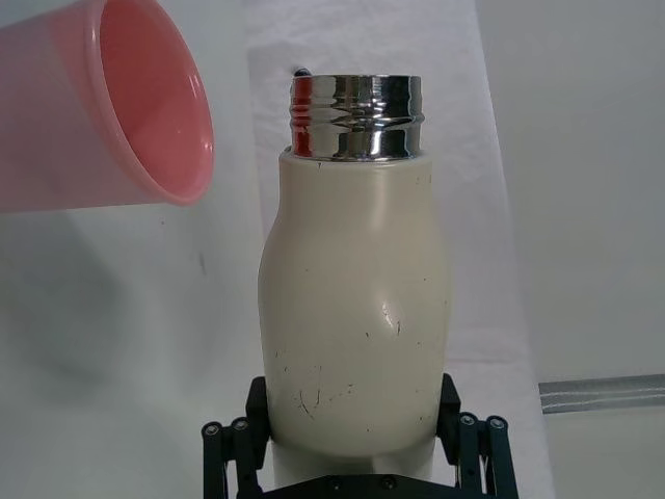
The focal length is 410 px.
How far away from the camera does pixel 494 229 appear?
1.654 feet

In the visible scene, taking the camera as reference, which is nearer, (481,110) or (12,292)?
(12,292)

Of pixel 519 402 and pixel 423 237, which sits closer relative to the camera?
pixel 423 237

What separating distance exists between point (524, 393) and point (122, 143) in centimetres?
50.5

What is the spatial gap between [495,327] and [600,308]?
0.316m

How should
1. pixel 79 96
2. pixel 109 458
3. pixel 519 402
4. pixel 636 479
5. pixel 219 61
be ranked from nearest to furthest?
pixel 79 96
pixel 109 458
pixel 219 61
pixel 519 402
pixel 636 479

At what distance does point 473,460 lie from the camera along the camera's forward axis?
136mm

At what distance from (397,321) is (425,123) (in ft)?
1.495

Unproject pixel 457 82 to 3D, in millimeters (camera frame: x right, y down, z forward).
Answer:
(155, -223, 524)

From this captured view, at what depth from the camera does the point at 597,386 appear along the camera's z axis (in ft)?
2.199

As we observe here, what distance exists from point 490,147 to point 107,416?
490mm

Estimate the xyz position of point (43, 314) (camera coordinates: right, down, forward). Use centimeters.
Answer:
(-12.3, 2.4, 17.0)

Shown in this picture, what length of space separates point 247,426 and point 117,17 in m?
0.147

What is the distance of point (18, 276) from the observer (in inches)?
6.33

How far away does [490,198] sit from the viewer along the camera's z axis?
0.508 m

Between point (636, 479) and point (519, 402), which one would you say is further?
point (636, 479)

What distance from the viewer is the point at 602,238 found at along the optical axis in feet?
2.270

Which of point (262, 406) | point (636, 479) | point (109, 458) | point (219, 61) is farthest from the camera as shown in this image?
point (636, 479)

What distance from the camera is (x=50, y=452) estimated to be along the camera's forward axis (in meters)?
0.165

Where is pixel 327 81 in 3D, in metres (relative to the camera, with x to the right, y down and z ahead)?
(-0.002, -0.047, 0.109)

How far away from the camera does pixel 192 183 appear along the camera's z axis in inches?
6.03

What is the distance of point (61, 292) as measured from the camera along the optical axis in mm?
180

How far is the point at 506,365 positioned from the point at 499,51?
21.92 inches
